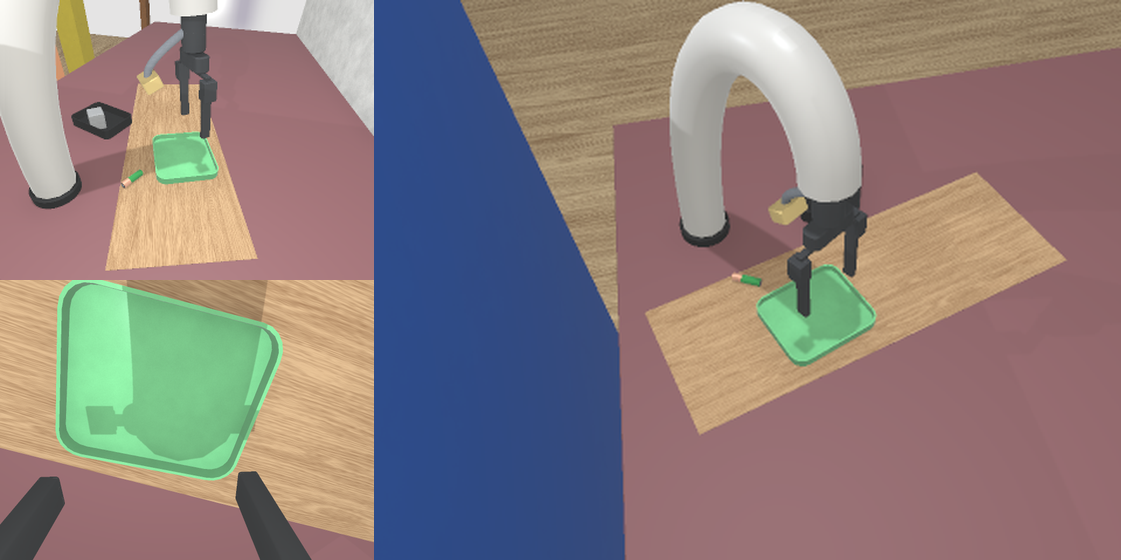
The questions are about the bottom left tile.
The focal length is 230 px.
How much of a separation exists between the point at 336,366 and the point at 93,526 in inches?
11.25

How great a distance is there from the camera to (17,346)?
170 millimetres

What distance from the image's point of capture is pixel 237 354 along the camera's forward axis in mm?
179

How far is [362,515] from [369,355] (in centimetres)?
18.0

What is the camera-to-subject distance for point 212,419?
202 millimetres

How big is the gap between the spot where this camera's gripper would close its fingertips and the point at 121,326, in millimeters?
116

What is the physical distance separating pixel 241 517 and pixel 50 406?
0.224m

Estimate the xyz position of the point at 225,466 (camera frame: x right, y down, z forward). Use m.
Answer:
(0.036, 0.044, 0.218)

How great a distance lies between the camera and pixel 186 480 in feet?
0.766

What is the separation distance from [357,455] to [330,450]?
0.028m

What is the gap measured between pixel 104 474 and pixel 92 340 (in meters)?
0.128

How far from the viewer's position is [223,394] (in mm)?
193

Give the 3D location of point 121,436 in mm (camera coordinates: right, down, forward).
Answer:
(-59, 14, 204)

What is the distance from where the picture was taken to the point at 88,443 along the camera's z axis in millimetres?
206

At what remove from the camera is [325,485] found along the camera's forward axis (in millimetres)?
243

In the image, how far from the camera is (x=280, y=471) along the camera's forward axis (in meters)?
0.233

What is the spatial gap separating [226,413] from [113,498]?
0.148 m

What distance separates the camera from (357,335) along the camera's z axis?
7.13 inches

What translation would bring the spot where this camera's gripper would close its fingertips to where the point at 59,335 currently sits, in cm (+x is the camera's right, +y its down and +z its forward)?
(-6.9, -9.3, 3.4)

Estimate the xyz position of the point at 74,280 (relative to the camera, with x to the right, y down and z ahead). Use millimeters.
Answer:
(-70, -88, 141)

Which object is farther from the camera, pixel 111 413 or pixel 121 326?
pixel 111 413
